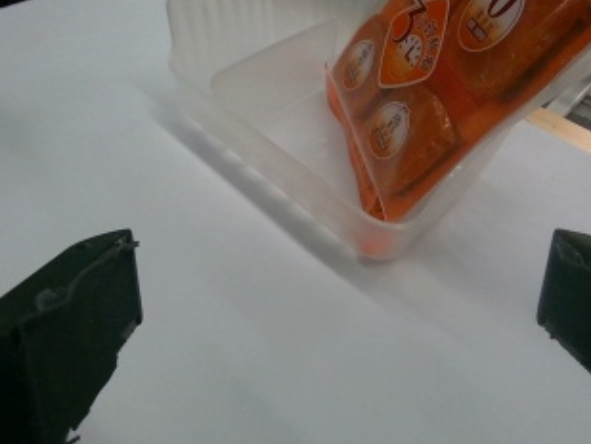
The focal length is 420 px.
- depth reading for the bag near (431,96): 22.9 centimeters
